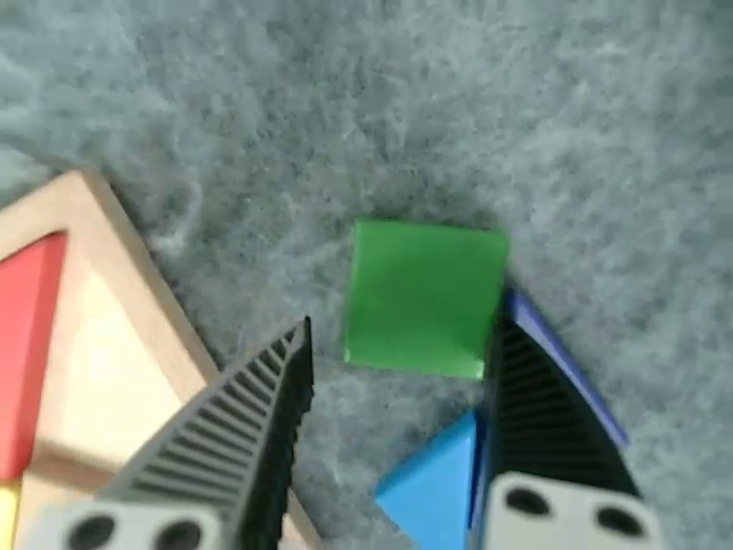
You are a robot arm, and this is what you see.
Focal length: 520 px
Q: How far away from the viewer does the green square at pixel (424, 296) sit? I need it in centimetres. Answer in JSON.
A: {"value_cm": 11.9}
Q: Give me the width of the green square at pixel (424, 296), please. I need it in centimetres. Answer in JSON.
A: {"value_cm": 3.4}
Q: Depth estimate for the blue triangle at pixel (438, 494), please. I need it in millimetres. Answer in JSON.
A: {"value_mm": 132}
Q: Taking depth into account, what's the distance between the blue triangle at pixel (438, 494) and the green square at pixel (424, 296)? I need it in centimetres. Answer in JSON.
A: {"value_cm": 5.2}
